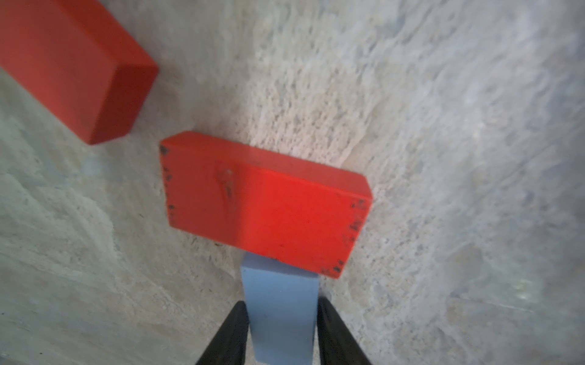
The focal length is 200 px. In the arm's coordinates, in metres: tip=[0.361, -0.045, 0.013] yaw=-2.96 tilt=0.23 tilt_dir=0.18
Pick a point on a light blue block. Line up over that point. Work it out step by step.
Light blue block: pixel (280, 315)
Where the gripper would land: (284, 306)
Offset right in the picture ~ 0.002 m
Offset up in the picture ~ 0.010 m (measured parallel to the ground, though from here the point appears below the landing spot)
Picture right, in the arm's axes = (cos(yaw), sin(yaw)) = (cos(-2.96), sin(-2.96)) = (-0.984, -0.181)
Picture up, in the arm's axes = (-sin(yaw), cos(yaw)) = (0.181, -0.984)
Move = offset right * picture right + offset up * picture up = 0.002 * (-0.984, -0.181) + 0.010 * (0.181, -0.984) = (0.000, -0.010) m
Target = tip + move = (0.361, -0.045) + (0.000, -0.010) = (0.361, -0.055) m
Distance to move = sqrt(0.000**2 + (-0.010)**2) = 0.010 m
Lined up before moving (within 0.02 m)? 0.010 < 0.02, so yes
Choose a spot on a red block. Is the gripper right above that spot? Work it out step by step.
Red block: pixel (263, 205)
Where the gripper would land: (284, 306)
Offset right in the picture ~ -0.002 m
Offset up in the picture ~ 0.058 m
Picture right, in the arm's axes = (cos(yaw), sin(yaw)) = (cos(-2.96), sin(-2.96)) = (-0.984, -0.181)
Picture up, in the arm's axes = (-sin(yaw), cos(yaw)) = (0.181, -0.984)
Move = offset right * picture right + offset up * picture up = -0.002 * (-0.984, -0.181) + 0.058 * (0.181, -0.984) = (0.012, -0.057) m
Target = tip + move = (0.361, -0.045) + (0.012, -0.057) = (0.373, -0.102) m
Distance to move = sqrt(0.012**2 + (-0.057)**2) = 0.058 m
Lined up (within 0.02 m)? 0.058 >= 0.02, so no
